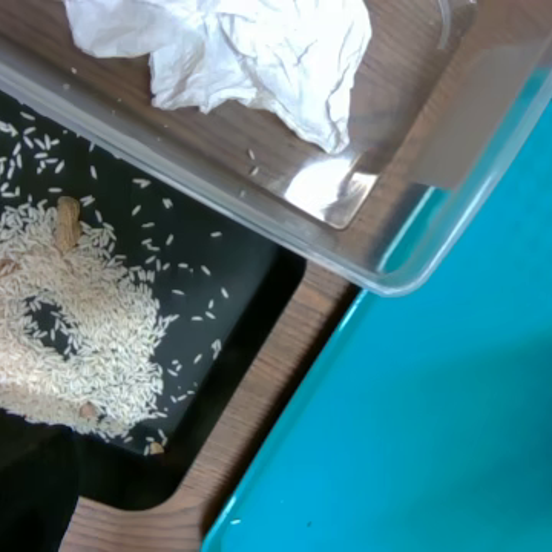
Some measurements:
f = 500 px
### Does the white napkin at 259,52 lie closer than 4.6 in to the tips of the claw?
nope

